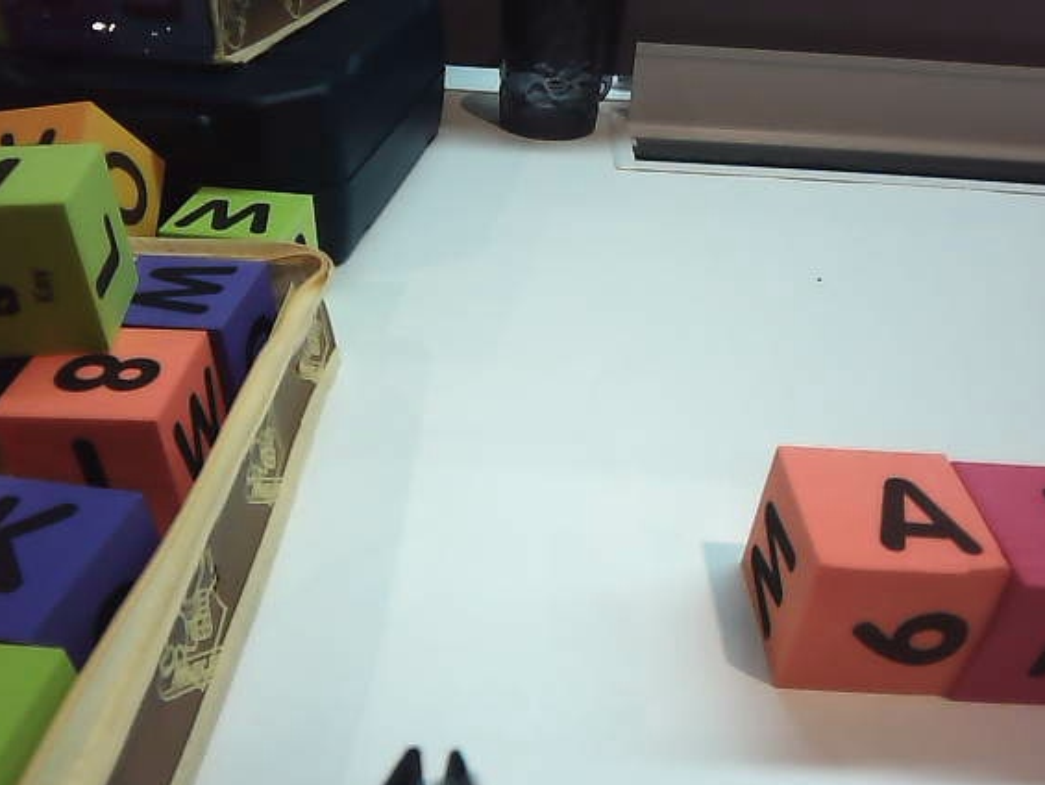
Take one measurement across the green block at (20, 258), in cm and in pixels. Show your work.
Physical size ≈ 6.8 cm
Edges: (15, 147), (26, 356)
Apparent size = √((26 − 15)² + (356 − 147)²) = 209 px
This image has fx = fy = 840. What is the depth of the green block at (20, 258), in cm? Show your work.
Distance from the camera = focal length × physical size ÷ apparent size = 840 × 6.8 ÷ 209 = 27.3 cm
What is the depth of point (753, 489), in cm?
32.3
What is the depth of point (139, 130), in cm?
38.5
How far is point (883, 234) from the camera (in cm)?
52.0
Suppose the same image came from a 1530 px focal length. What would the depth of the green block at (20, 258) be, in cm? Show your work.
Distance from the camera = focal length × physical size ÷ apparent size = 1530 × 6.8 ÷ 209 = 49.8 cm
